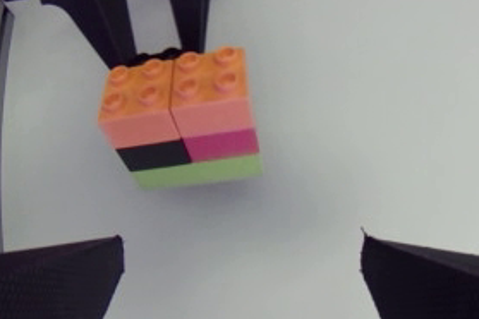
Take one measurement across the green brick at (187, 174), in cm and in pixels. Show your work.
Actual size ≈ 6.0 cm
Edges: (137, 182), (260, 164)
Apparent size = √((260 - 137)² + (182 - 164)²) = 124 px
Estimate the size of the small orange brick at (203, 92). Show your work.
Actual size ≈ 3.0 cm
Edges: (172, 97), (247, 86)
Apparent size = √((247 - 172)² + (97 - 86)²) = 76 px
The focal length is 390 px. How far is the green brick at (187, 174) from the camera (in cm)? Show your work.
Distance = focal length · actual size / apparent size = 390 · 6.0 / 124 = 18.9 cm
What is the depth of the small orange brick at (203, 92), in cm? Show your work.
Distance = focal length · actual size / apparent size = 390 · 3.0 / 76 = 15.4 cm
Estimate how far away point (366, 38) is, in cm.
28.9
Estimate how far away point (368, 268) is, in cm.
10.7
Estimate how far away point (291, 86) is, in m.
0.280
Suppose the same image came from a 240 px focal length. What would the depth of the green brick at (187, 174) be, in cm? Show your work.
Distance = focal length · actual size / apparent size = 240 · 6.0 / 124 = 11.6 cm
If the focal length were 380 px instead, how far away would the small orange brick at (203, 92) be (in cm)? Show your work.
Distance = focal length · actual size / apparent size = 380 · 3.0 / 76 = 15.0 cm
